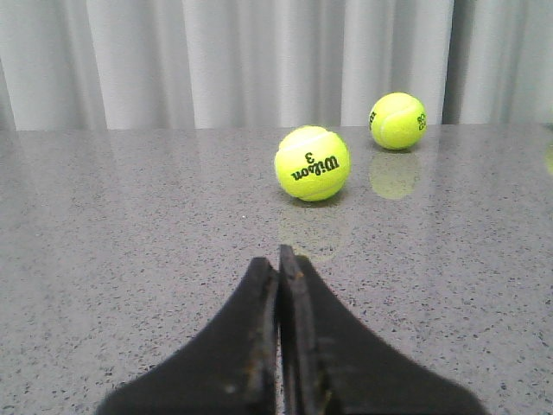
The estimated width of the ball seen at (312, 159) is 6.9 centimeters.
